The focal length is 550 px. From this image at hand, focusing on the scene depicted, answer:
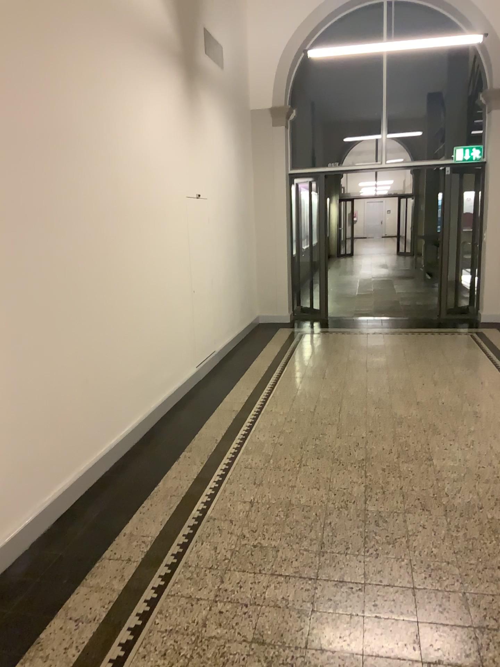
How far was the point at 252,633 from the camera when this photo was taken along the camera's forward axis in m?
2.07

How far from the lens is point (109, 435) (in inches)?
142

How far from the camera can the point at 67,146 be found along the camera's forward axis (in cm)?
305

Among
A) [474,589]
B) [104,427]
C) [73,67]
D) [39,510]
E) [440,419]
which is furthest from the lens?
[440,419]

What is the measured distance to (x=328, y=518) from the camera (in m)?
2.82

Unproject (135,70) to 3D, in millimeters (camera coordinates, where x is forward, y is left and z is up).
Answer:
(3988, 816, 1838)

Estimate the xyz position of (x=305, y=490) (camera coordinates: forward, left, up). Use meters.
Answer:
(3.12, -0.31, -0.92)

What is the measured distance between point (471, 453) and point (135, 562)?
2.18 metres

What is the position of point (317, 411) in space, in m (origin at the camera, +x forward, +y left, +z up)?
(4.35, -0.54, -0.67)

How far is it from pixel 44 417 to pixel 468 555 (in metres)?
2.14

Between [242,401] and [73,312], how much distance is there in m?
1.92

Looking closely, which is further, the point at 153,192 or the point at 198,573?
the point at 153,192

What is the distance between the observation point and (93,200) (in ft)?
11.0

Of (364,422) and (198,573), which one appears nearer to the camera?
(198,573)

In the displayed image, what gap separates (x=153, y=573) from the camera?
95.8 inches

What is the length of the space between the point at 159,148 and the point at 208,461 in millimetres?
2534

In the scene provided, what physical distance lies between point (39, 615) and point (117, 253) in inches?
86.7

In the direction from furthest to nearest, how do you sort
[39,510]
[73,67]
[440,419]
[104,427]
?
[440,419]
[104,427]
[73,67]
[39,510]

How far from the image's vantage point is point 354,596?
224cm

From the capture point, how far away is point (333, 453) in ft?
11.8

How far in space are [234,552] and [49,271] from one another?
1.68m

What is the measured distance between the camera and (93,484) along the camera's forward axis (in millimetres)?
3279
